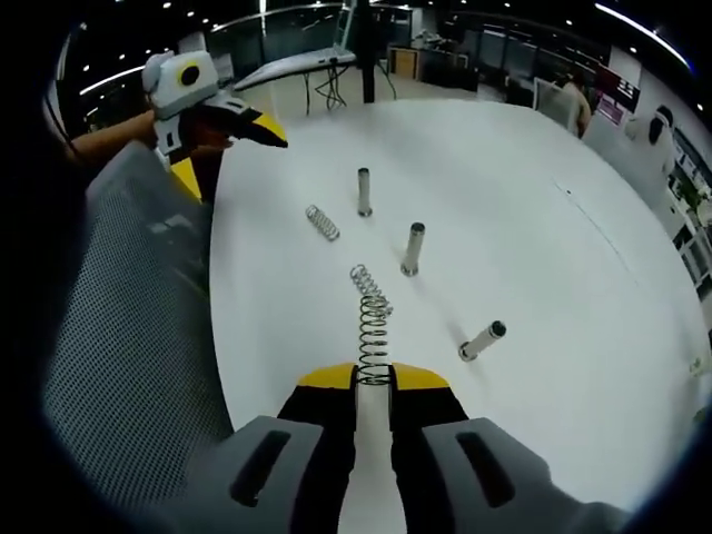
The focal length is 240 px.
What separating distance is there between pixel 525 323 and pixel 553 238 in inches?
6.08

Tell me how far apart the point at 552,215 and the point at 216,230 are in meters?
0.500

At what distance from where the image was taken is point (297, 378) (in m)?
0.170

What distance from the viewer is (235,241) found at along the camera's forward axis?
0.856 feet

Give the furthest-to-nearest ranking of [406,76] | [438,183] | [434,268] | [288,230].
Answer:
[406,76] → [438,183] → [288,230] → [434,268]

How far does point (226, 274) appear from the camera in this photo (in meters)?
0.233

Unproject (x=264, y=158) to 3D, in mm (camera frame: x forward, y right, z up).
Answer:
(383, -189, 199)

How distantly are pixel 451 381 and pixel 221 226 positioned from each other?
325mm

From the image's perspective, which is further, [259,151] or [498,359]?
[259,151]

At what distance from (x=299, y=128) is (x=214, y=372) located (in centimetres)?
49.9

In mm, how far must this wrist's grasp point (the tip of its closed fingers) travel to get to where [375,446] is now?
75

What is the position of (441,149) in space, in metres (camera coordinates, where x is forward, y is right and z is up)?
(0.378, 0.139, 0.209)

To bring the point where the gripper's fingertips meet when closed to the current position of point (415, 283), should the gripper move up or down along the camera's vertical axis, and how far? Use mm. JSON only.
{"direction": "up", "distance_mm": 44}

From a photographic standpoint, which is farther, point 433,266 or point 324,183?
point 324,183

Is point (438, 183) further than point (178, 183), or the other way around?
point (438, 183)

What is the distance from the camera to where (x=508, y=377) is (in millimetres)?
159

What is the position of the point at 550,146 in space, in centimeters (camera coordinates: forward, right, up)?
(45.7, 53.4, 34.1)

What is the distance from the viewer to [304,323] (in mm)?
199

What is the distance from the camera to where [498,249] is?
24.0 cm

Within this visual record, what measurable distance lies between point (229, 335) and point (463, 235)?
0.270 m

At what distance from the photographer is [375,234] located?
25.7cm

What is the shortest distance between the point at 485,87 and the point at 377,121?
5.112m

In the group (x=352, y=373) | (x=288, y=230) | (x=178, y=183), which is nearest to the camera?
(x=352, y=373)

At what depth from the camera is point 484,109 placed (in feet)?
1.882

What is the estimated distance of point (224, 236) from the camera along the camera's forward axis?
268mm

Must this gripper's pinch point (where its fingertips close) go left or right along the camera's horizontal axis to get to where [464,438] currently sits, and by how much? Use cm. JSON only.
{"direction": "right", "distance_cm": 2.5}

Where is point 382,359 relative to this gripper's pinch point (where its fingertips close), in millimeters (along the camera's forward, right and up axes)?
(54, 10, -15)
